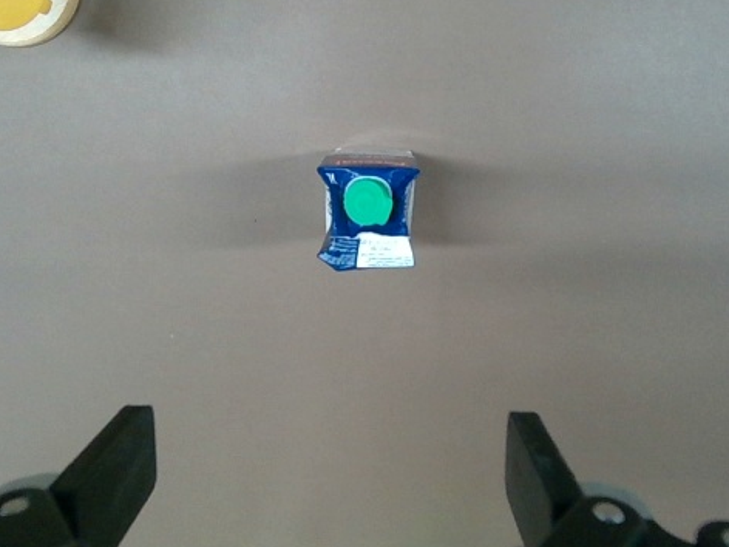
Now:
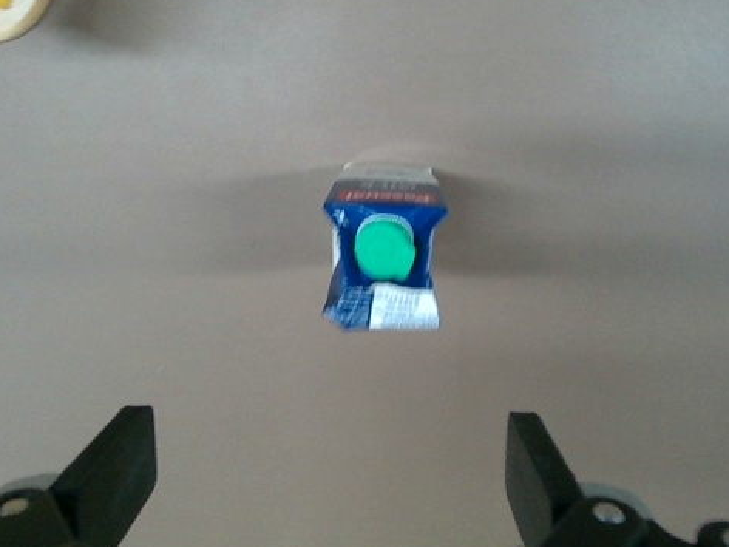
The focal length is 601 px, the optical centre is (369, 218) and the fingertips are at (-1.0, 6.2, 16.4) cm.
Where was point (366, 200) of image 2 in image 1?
[352, 165]
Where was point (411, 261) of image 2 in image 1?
[389, 211]
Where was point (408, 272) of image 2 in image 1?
[387, 220]
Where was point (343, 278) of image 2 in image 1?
[334, 229]
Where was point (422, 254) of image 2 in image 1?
[398, 206]
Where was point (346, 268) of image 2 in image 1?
[336, 219]
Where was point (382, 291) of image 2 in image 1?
[366, 239]
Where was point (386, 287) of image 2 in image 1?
[369, 235]
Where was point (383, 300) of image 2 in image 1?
[367, 246]
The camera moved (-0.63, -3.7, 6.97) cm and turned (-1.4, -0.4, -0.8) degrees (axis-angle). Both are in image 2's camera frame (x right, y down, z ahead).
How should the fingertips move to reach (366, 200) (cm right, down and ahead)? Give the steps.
Same point in image 1: (352, 165)
Lens distortion: small
Without the rotation = (352, 165) rotated by (1.4, 0.4, 0.8) degrees = (357, 150)
Disparity in y = 150 - 200 = -50 px
Pixels from centre = 150 - 218 = -68 px
Depth = (focal length * move down - pixels from centre * move ahead) / disparity = (601 * (-3.7) - (-68) * 6.97) / (-50) = (-2223.7 - (-473.96)) / (-50) = -1749.74 / (-50) = 35.0 cm
Right of the camera = (x - centre x) * depth / focal length = (366 - 369) * 35.0 / 601 = -0.2 cm
Down from the camera = (y - centre y) * depth / focal length = (200 - 218) * 35.0 / 601 = -1.0 cm
From the fingertips = (right, down, depth) - fingertips = (-0.2, -1.0, 35.0) - (-1.0, 6.2, 16.4) = (0.8, -7.2, 18.6) cm
Is that point where the fingertips would close? no
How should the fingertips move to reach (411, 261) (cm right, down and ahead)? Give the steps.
Same point in image 1: (389, 211)
Lens distortion: small
Without the rotation = (389, 211) rotated by (1.4, 0.4, 0.8) degrees = (393, 197)
Disparity in y = 197 - 261 = -64 px
Pixels from centre = 197 - 218 = -21 px
Depth = (focal length * move down - pixels from centre * move ahead) / disparity = (601 * (-3.7) - (-21) * 6.97) / (-64) = (-2223.7 - (-146.37)) / (-64) = -2077.33 / (-64) = 32.5 cm
Right of the camera = (x - centre x) * depth / focal length = (411 - 369) * 32.5 / 601 = 2.3 cm
Down from the camera = (y - centre y) * depth / focal length = (261 - 218) * 32.5 / 601 = 2.3 cm
From the fingertips = (right, down, depth) - fingertips = (2.3, 2.3, 32.5) - (-1.0, 6.2, 16.4) = (3.3, -3.9, 16.1) cm
Is that point where the fingertips would close? no
